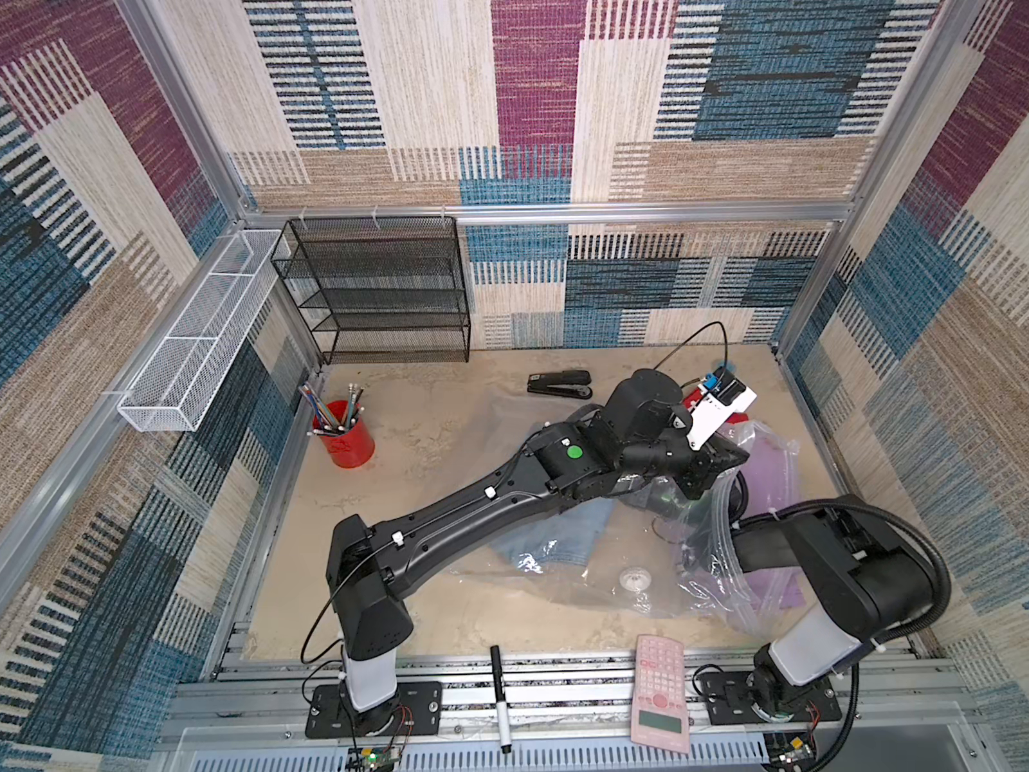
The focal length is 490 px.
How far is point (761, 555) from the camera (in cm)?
62.3
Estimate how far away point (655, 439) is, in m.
0.525
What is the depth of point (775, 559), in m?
0.597
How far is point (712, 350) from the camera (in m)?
1.258
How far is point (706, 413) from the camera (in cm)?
54.6
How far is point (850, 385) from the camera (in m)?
1.019
